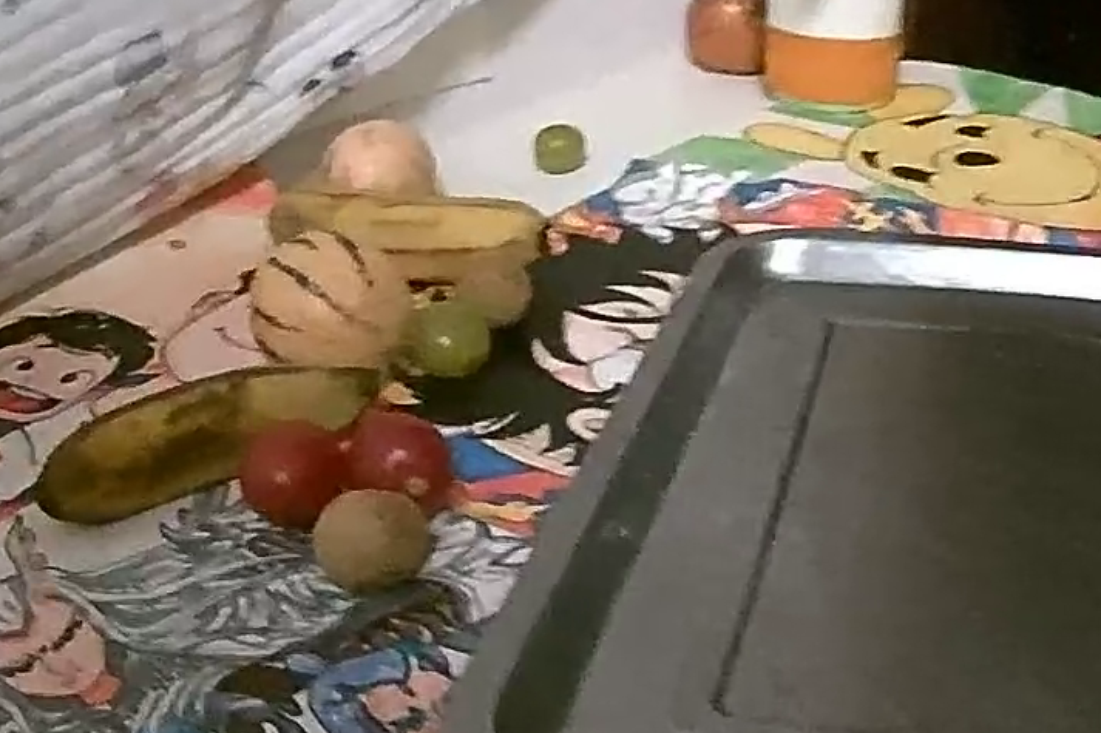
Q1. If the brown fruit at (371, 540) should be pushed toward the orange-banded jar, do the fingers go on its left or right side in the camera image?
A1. left

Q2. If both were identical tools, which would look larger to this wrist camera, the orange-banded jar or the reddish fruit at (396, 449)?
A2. the reddish fruit

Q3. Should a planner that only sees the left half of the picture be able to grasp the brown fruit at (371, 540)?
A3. yes

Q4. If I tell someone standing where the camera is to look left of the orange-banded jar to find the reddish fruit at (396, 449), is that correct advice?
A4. yes

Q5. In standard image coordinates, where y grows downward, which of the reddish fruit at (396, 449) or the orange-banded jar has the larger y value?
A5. the reddish fruit

